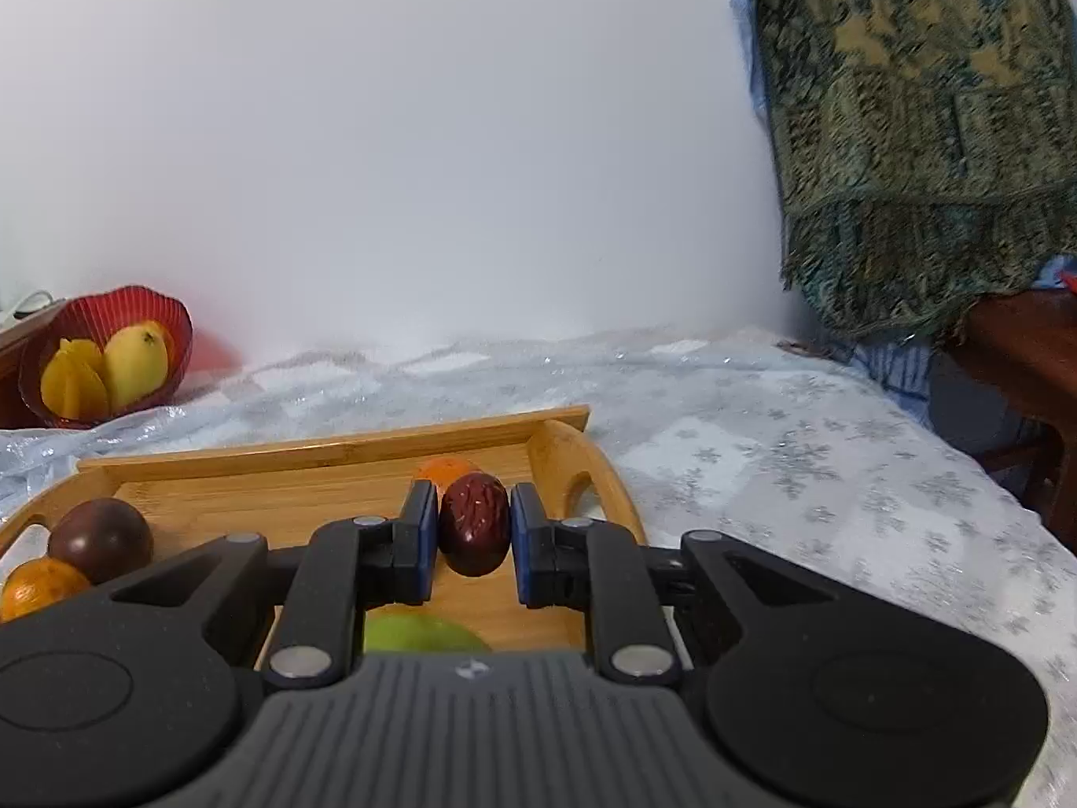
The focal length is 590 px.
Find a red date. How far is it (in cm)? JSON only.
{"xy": [474, 533], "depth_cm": 12.2}
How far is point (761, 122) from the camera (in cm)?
60.7
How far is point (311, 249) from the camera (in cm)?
67.5
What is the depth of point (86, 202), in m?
0.652
